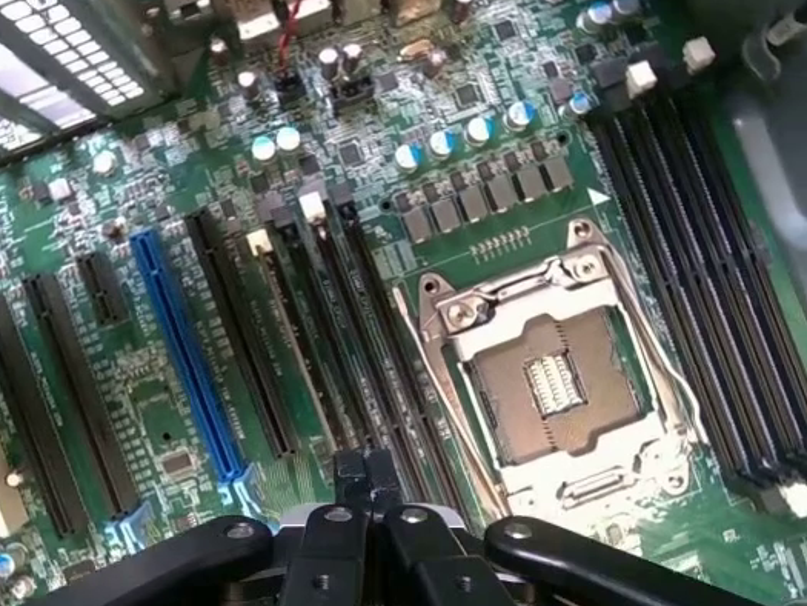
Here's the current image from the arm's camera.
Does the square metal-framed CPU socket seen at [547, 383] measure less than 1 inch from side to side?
no

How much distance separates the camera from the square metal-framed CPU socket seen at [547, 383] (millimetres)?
211

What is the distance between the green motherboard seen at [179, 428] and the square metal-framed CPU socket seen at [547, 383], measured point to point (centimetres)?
13.1

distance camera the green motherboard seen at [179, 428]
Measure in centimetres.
21.6

